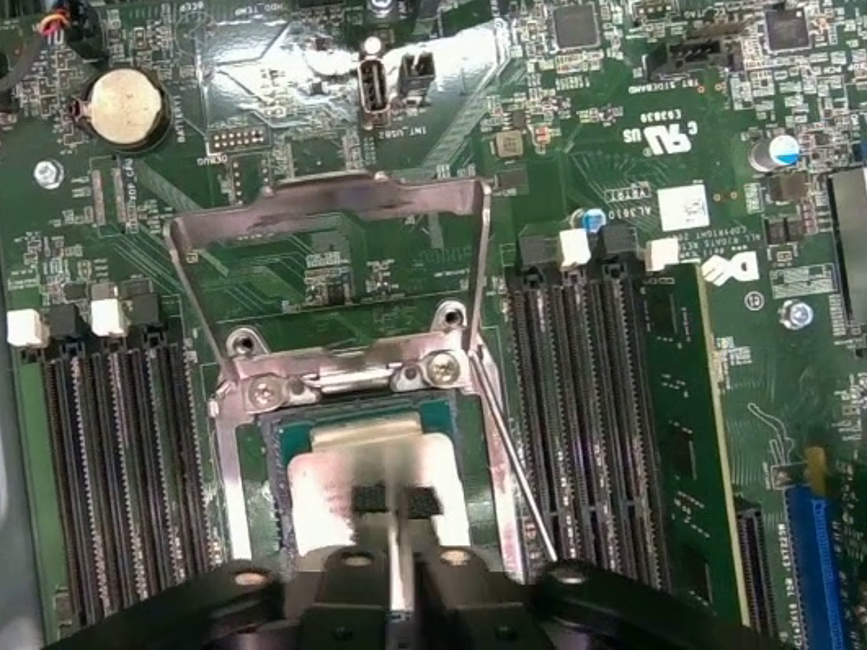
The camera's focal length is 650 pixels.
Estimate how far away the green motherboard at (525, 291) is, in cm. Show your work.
Real size ≈ 23.1 cm
Endpoints: (4, 291), (849, 291)
Size in the image = 849 − 4 = 845 px
Distance = focal length × real size / size in the image = 650 × 23.1 / 845 = 17.8 cm
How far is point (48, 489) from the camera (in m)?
0.17
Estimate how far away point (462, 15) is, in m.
0.18
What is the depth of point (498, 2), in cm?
17.7
